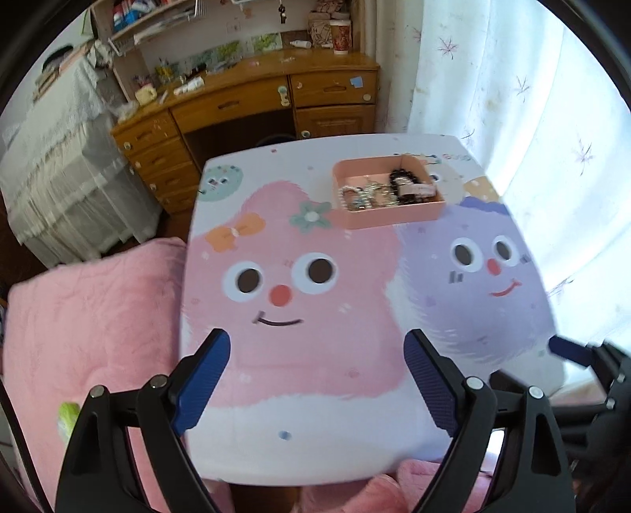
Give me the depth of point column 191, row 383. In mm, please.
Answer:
approx. 73 millimetres
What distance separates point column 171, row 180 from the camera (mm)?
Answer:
approx. 1025 millimetres
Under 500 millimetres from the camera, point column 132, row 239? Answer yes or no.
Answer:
no
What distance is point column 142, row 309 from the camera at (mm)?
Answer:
approx. 513 millimetres
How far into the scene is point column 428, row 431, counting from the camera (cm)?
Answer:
approx. 24.7 centimetres
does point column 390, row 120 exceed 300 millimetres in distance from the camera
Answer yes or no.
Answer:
yes
